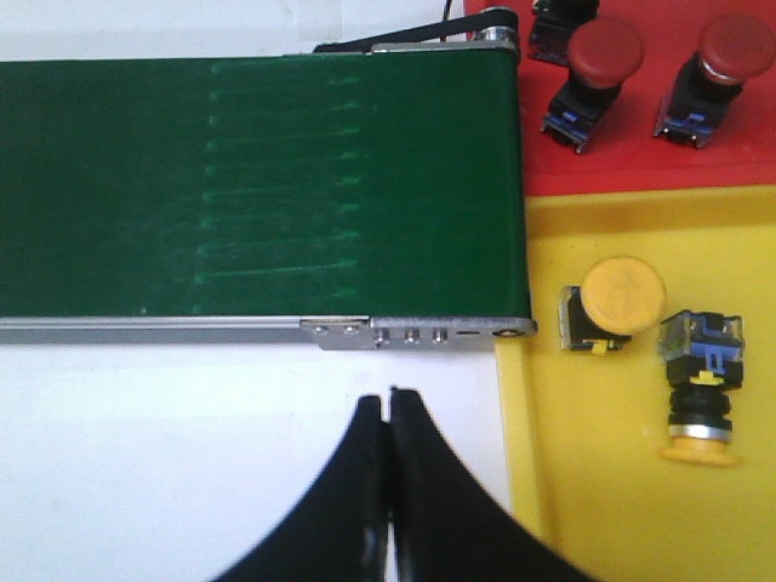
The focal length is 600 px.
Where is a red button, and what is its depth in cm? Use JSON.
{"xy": [604, 47], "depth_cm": 30.8}
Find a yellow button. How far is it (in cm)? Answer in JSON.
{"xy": [623, 291], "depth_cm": 27.4}
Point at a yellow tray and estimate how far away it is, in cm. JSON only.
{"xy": [634, 515], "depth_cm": 31.7}
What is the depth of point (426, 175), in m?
0.304
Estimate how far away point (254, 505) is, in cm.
33.3
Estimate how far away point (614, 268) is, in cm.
27.7
